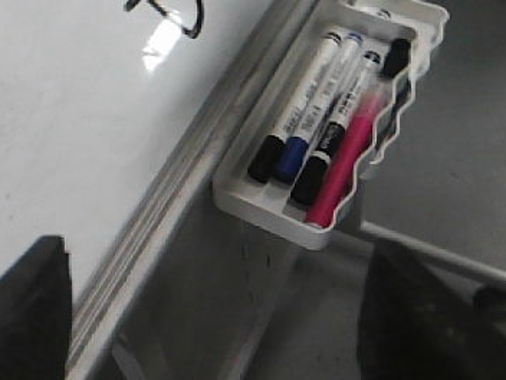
Prompt: What lateral correction lines the TCP up with the white tray at pixel (332, 137)?
A: right: 8.4 centimetres B: left: 8.4 centimetres
Response: A

Prompt: Report the distance the white tray at pixel (332, 137) lies ahead of the fingertips along the gripper's heading.
A: 34.8 centimetres B: 51.2 centimetres C: 111.2 centimetres D: 75.4 centimetres
Response: A

